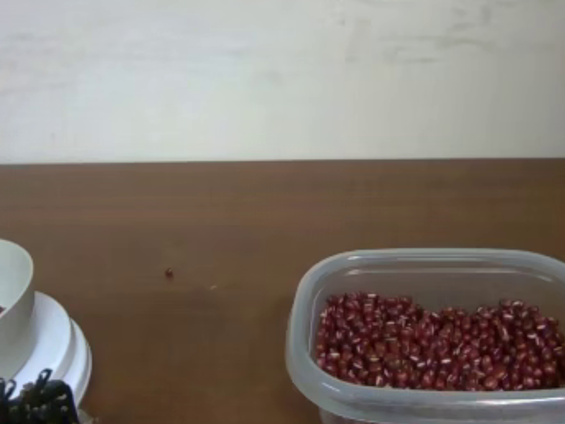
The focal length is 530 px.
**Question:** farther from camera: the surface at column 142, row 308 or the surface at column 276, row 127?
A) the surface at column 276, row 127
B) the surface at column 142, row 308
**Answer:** A

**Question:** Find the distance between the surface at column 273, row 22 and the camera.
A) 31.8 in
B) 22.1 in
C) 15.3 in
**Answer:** B

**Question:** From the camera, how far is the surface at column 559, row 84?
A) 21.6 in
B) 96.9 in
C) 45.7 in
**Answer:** A

